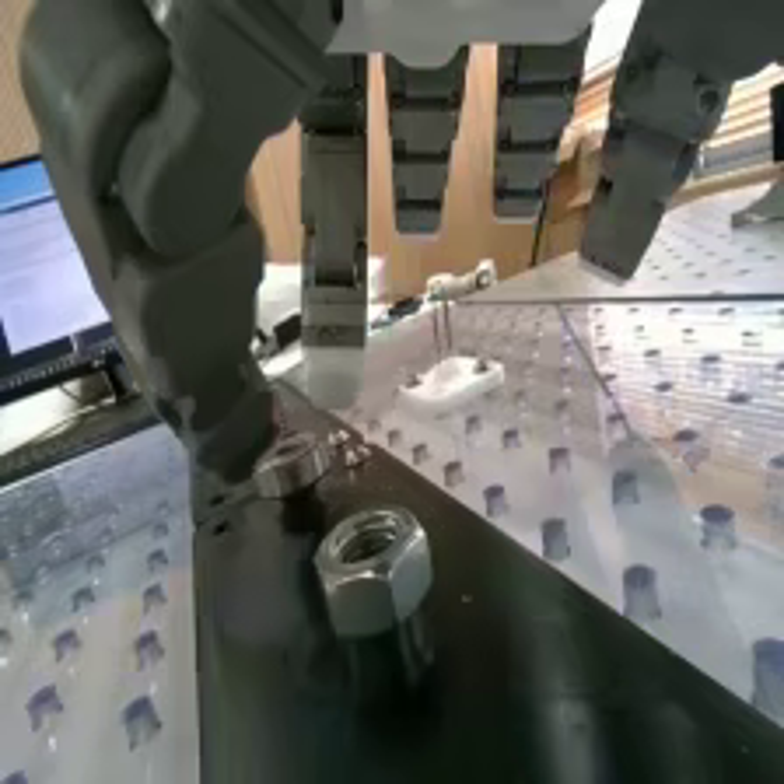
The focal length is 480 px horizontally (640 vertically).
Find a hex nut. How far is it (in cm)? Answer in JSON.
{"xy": [376, 568], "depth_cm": 7.6}
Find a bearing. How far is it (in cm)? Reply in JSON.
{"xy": [292, 463], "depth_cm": 13.5}
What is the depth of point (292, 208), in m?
2.484
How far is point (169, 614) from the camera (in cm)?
13.7
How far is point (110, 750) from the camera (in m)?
0.099
